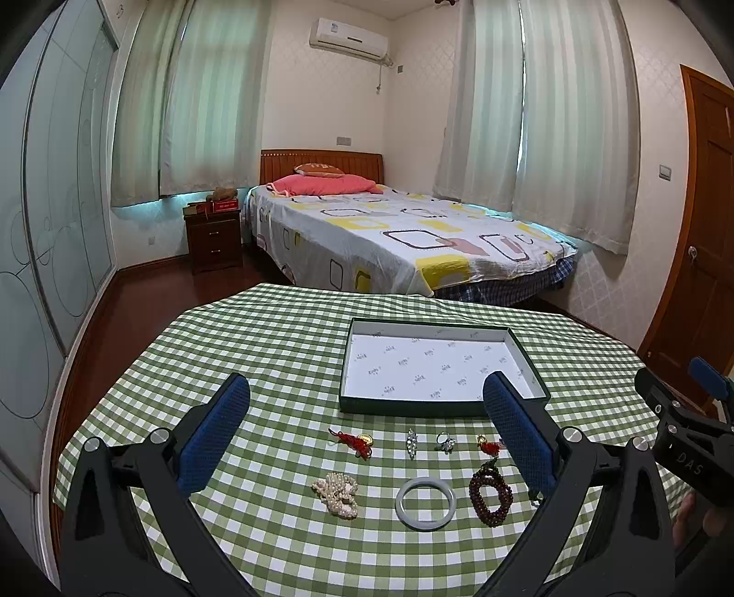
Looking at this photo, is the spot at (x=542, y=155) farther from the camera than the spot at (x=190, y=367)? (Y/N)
Y.
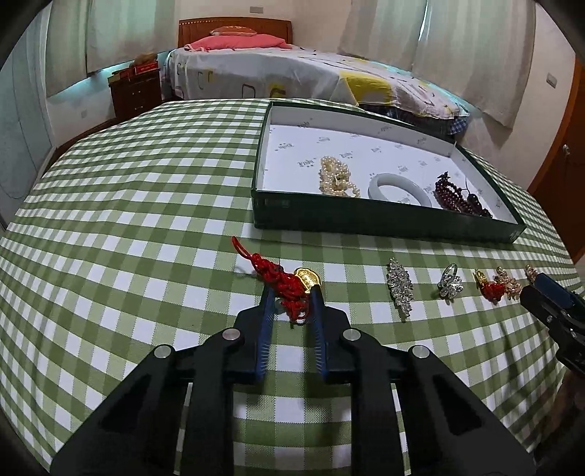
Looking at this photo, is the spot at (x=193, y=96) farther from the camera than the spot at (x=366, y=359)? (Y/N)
Y.
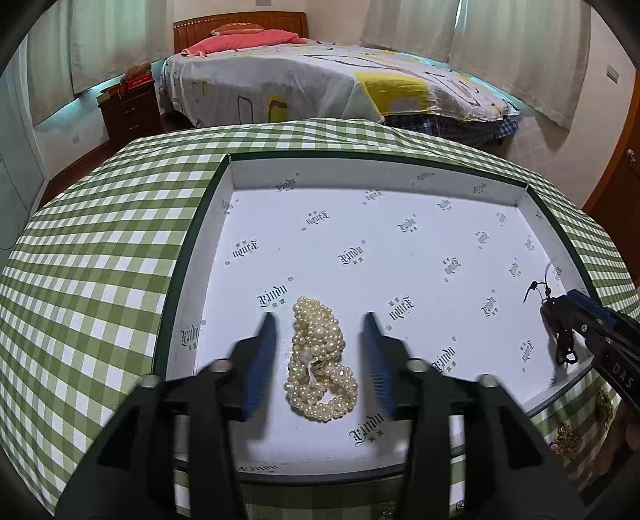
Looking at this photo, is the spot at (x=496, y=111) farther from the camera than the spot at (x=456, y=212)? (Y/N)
Y.
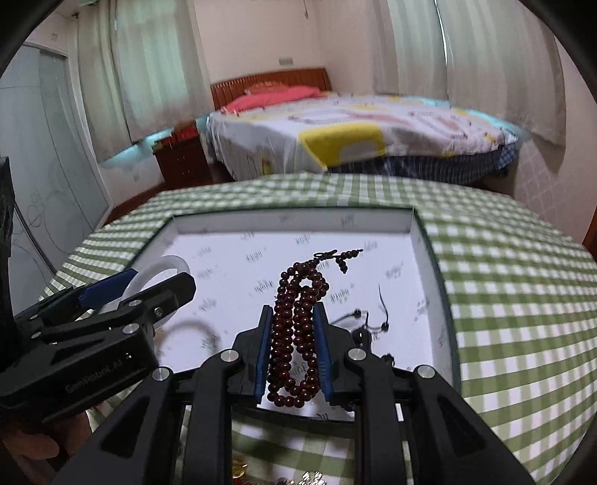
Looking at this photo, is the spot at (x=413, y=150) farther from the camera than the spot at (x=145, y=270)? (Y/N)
Y.
